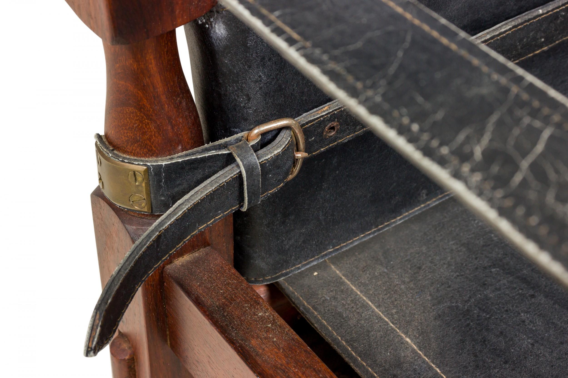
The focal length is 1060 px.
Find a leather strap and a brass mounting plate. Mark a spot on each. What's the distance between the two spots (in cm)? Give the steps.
Leather strap: pixel (205, 201), depth ≈ 47.1 cm
Brass mounting plate: pixel (124, 182), depth ≈ 47.9 cm
Offset across the image ≈ 3.8 cm
Depth offset = 47.9 − 47.1 = 0.8 cm
Straight-line distance = √(offset across the image² + depth offset²) = √(3.8² + 0.8²) = 3.9 cm
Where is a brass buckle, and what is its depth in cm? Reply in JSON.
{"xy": [295, 135], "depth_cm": 49.5}
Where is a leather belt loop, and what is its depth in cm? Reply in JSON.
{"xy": [247, 172], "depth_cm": 47.6}
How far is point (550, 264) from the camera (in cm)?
33.4
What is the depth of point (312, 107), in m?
0.506
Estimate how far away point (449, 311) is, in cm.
54.9
